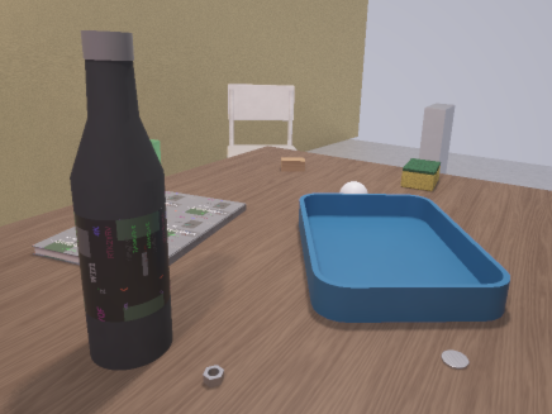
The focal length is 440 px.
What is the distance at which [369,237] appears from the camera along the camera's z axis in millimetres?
545

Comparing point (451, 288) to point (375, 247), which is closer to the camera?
point (451, 288)

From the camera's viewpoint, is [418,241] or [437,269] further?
[418,241]

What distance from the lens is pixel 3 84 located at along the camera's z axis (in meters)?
2.36

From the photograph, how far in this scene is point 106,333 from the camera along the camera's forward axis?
0.32 m

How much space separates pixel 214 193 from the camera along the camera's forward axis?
2.326 feet

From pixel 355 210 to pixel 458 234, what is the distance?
0.16 meters

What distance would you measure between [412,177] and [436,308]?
1.322 ft

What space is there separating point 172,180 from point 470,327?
0.55m

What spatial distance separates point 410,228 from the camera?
1.883 feet

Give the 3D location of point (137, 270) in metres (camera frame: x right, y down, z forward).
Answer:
(-0.093, 0.042, 0.307)

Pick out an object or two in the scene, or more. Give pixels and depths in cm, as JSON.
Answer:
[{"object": "bottle", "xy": [120, 214], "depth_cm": 28.9}, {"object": "tray", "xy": [395, 255], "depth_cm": 49.9}, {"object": "coin", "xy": [455, 360], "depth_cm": 33.4}, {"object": "sponge", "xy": [420, 174], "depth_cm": 73.6}]

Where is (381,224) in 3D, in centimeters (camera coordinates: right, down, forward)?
(14.4, 2.4, 58.5)

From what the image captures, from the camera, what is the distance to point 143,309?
1.045ft

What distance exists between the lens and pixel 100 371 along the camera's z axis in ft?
1.08

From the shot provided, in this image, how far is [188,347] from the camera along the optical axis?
1.155 ft

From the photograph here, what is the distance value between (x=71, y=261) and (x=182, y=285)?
0.13 metres
